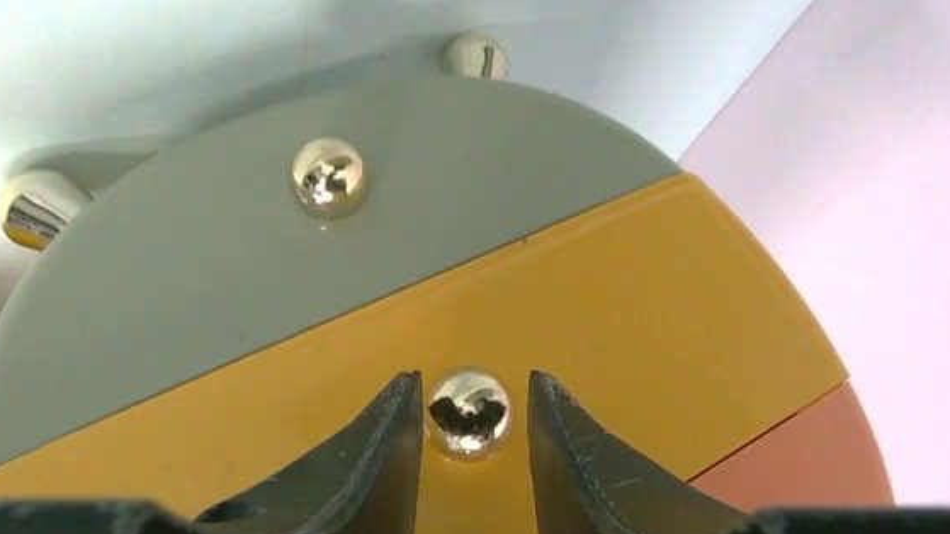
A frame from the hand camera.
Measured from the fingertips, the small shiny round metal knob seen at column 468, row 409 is 1.4 cm away.
